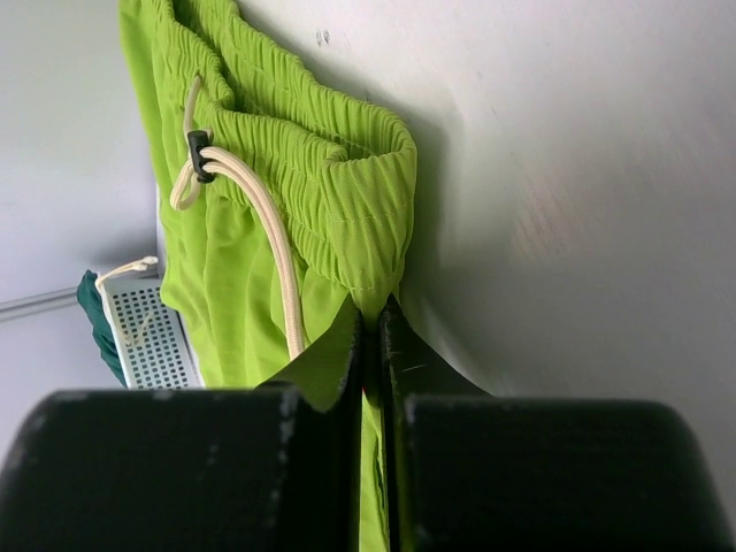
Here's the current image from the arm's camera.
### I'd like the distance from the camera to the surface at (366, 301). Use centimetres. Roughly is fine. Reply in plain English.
The camera sees the surface at (366, 301) at a depth of 13 centimetres.

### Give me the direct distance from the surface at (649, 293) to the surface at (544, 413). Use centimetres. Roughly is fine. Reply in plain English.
The vector from the surface at (649, 293) to the surface at (544, 413) has a length of 6 centimetres.

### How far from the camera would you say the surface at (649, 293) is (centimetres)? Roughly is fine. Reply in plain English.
Along the camera's viewing axis, the surface at (649, 293) is 8 centimetres out.

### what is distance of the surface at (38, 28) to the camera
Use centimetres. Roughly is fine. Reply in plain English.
From where the picture was taken, the surface at (38, 28) is about 35 centimetres away.

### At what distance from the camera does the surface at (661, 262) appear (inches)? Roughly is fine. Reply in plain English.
In this image, the depth of the surface at (661, 262) is roughly 3 inches.

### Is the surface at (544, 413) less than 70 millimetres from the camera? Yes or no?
Yes

